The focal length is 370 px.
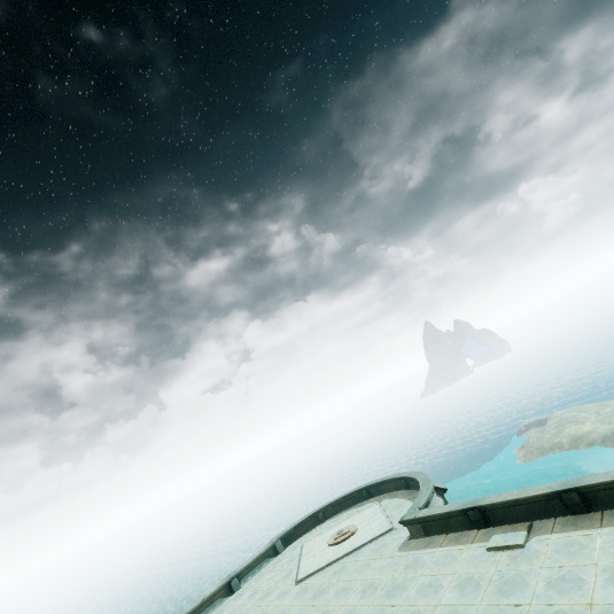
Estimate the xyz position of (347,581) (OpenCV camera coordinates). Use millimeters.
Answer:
(1765, 12055, 15852)

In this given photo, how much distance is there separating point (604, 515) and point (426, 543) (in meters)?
6.89

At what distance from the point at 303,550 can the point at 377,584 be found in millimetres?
9351

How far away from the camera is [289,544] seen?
82.1ft

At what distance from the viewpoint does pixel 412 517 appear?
16.5 meters

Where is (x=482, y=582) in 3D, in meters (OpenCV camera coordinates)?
(5.50, 8.66, 11.34)

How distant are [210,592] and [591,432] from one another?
147ft

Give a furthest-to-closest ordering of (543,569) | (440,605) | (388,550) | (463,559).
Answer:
(388,550), (463,559), (440,605), (543,569)

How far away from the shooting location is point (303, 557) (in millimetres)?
21117

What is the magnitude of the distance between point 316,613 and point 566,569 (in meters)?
9.60

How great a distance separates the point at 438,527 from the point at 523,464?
130 feet

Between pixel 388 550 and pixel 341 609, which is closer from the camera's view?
pixel 341 609

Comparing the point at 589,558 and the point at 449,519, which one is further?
the point at 449,519

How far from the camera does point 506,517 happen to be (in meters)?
13.9

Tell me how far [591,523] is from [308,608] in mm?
11340

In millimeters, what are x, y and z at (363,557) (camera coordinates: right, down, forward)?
(2700, 12039, 17369)

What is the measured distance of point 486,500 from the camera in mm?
14450

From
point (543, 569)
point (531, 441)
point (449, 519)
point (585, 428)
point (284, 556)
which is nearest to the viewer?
point (543, 569)

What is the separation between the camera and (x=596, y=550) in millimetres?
10239

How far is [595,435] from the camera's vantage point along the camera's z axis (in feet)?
139

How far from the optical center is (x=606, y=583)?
899 cm

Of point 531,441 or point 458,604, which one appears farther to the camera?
point 531,441

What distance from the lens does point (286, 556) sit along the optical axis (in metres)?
23.2
